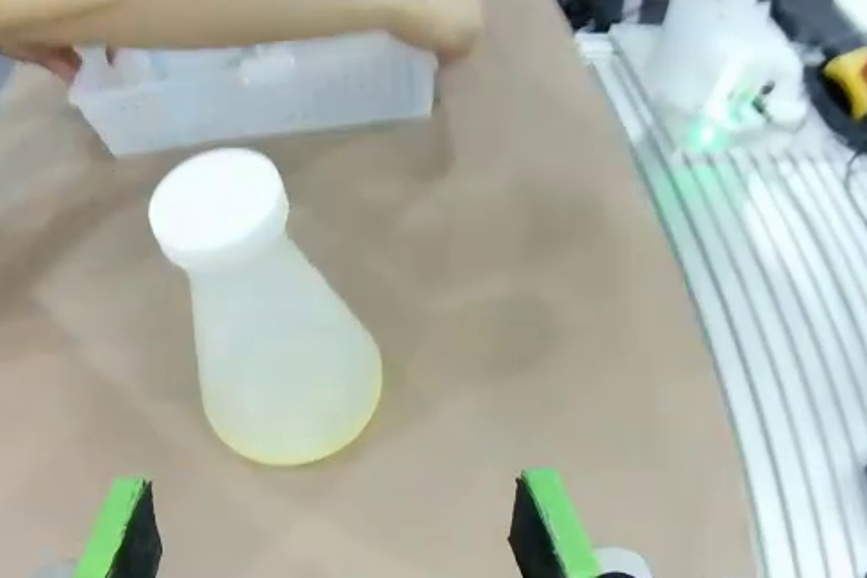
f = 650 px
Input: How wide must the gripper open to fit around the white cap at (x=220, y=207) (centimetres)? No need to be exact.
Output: 5cm
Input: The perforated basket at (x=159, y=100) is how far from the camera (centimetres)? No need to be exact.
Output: 45cm
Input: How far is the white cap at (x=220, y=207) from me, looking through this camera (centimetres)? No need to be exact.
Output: 23cm
